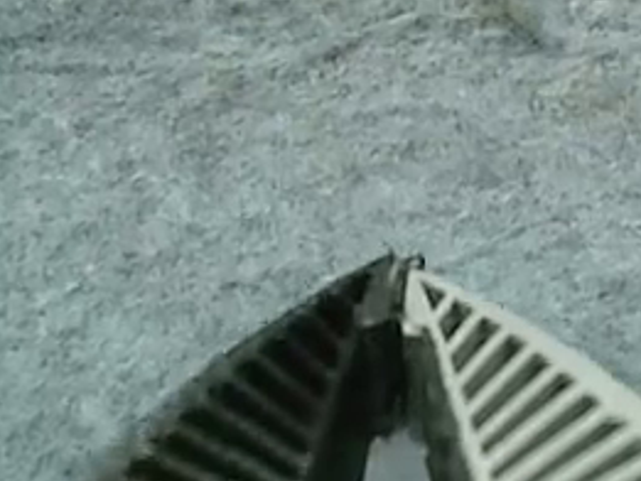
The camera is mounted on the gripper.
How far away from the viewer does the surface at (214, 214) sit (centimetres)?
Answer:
20.1 centimeters
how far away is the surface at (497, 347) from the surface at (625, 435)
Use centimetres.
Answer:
2.0 centimeters
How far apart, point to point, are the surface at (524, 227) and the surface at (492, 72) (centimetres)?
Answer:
2.9 centimeters
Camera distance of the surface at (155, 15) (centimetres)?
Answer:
21.6 centimeters
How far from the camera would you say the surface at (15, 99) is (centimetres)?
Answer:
22.1 centimeters
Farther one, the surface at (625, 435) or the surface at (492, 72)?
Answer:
the surface at (492, 72)
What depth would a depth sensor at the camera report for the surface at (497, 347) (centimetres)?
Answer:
11.3 centimeters
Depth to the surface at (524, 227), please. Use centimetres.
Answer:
18.4 centimeters
